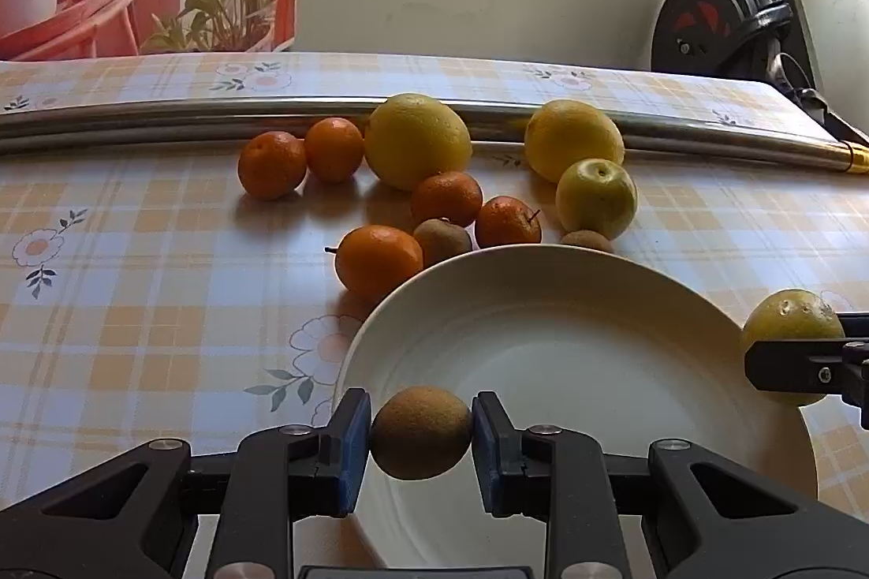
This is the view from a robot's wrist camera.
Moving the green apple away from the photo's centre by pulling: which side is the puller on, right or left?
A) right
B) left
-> A
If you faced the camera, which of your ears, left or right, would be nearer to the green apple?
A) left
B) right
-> A
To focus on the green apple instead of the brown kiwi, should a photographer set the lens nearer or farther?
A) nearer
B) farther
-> B
